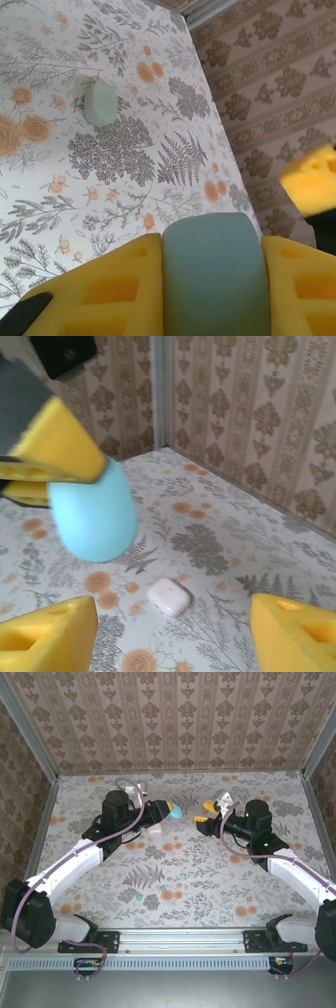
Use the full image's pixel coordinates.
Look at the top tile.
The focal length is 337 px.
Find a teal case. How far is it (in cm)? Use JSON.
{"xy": [212, 272], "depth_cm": 7.2}
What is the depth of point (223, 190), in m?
0.64
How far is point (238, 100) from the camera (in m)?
0.79
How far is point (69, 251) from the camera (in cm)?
34.5
